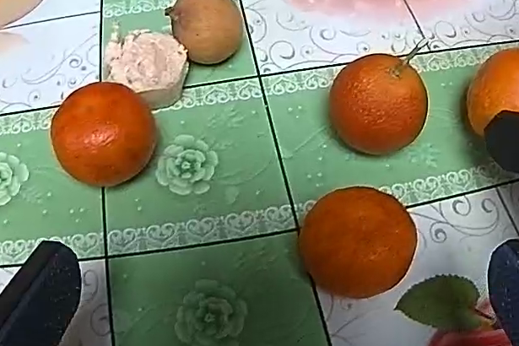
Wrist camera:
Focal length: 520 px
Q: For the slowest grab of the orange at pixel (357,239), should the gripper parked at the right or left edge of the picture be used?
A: left
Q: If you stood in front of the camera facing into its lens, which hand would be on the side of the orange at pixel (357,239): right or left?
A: left
